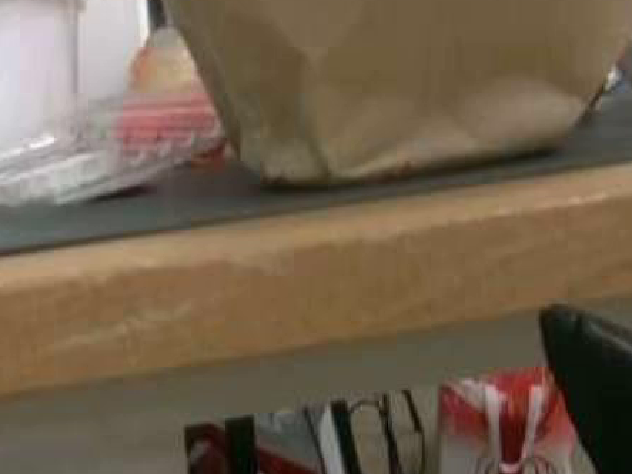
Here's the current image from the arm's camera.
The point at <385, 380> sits 0.199 m from the camera.
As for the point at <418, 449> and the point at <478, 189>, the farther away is the point at <418, 449>.
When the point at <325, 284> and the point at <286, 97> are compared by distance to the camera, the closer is the point at <325, 284>.
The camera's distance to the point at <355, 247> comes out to 0.186 m.
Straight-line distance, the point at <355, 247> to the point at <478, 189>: 0.053 m.
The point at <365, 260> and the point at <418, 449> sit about 1.793 m from each other.
